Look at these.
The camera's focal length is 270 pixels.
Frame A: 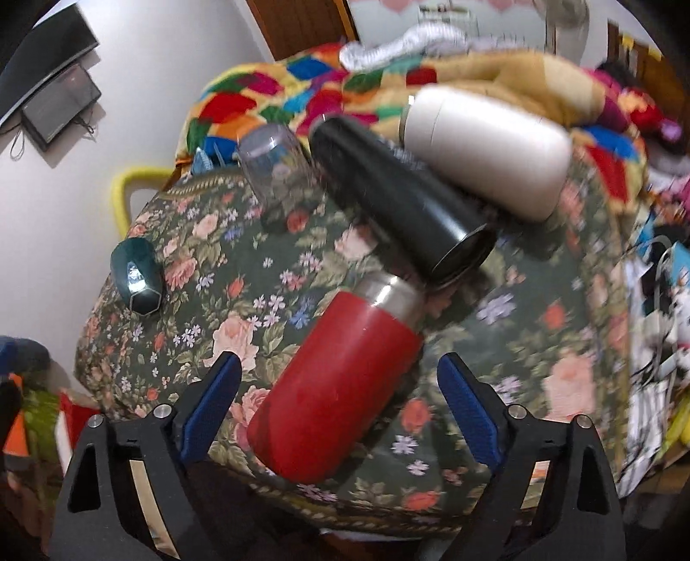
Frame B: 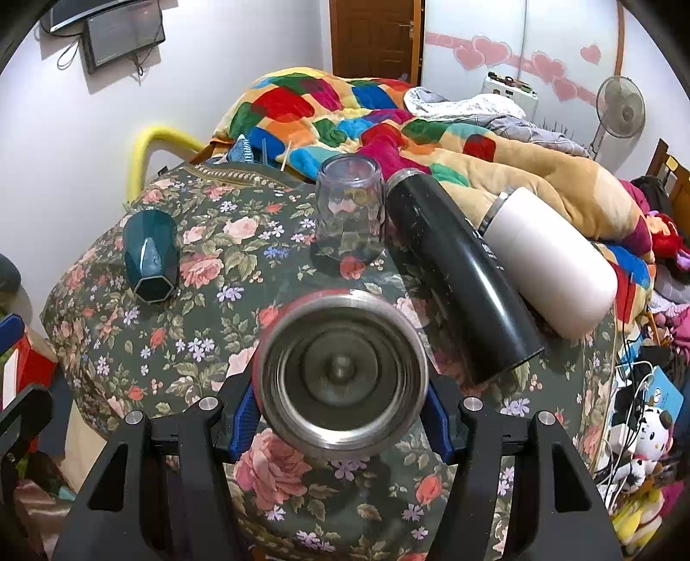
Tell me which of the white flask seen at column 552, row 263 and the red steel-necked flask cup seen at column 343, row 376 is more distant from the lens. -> the white flask
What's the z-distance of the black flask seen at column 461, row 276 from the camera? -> about 6.9 in
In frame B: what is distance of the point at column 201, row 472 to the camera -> about 1.9 in
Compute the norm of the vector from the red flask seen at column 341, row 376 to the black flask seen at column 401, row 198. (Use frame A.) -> about 4.4 in
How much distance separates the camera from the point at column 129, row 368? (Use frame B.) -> about 8.2 in
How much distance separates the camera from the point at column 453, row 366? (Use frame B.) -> about 7.6 in
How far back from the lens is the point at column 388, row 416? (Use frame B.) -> about 3.4 in
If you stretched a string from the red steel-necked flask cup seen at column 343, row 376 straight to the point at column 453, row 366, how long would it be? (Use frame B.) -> about 5.5 in
